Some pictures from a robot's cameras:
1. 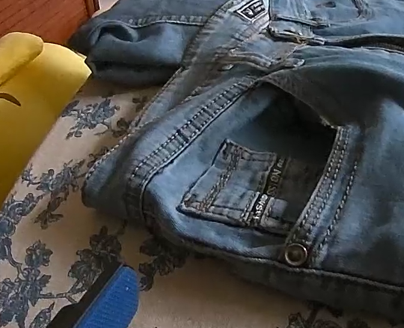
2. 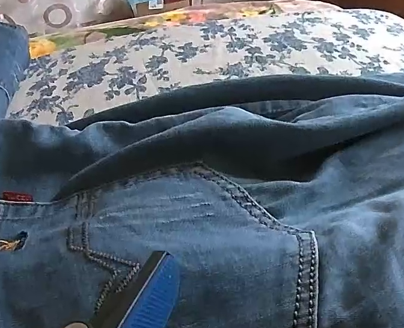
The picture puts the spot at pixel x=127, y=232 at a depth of 16.2 cm.
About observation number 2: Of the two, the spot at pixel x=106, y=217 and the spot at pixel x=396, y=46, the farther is the spot at pixel x=396, y=46.
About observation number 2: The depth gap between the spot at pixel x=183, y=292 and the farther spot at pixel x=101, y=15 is 180.8 cm.
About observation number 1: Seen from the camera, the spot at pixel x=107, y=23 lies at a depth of 28.0 cm.
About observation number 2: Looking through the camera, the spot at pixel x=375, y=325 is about 11.9 cm away.
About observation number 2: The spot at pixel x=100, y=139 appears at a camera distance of 22.3 cm.
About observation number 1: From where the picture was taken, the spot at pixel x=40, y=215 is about 20.4 cm away.
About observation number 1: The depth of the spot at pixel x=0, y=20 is 72.1 cm.
